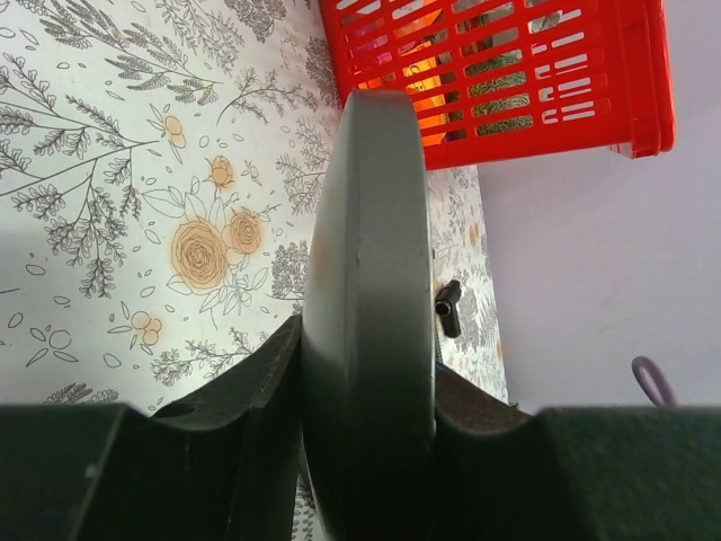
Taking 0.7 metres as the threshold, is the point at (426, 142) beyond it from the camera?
no

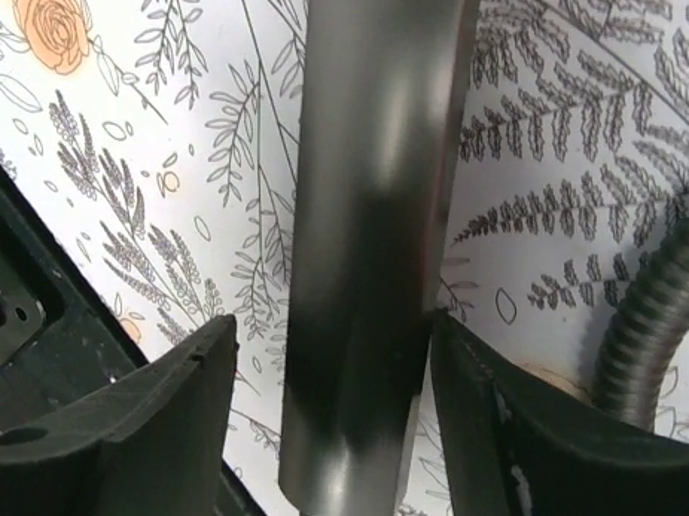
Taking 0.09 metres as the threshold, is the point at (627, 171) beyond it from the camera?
yes

